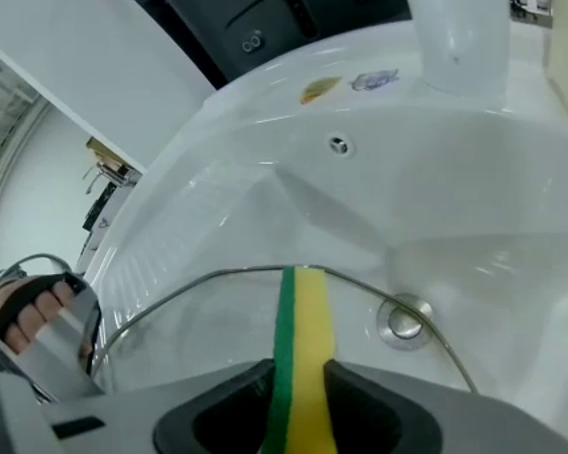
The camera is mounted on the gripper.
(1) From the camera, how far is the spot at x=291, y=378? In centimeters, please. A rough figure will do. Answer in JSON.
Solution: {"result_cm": 8}
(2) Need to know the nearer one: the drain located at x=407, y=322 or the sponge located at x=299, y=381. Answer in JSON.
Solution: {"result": "sponge"}
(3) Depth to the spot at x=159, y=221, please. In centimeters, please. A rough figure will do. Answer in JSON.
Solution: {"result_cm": 30}
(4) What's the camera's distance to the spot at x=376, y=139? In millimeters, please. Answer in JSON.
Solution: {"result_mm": 136}
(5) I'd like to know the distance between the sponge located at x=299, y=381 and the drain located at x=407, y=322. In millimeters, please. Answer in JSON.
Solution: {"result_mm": 142}
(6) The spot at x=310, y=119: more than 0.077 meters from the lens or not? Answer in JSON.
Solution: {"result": true}
